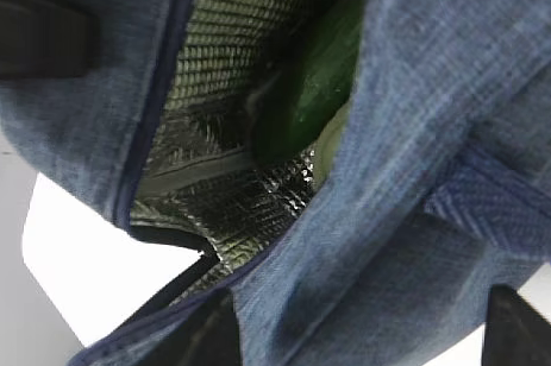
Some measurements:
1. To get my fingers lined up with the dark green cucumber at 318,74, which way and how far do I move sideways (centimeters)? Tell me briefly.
Probably 1.3 centimetres to the left.
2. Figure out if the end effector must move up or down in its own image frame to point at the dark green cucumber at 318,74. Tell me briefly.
Shift up.
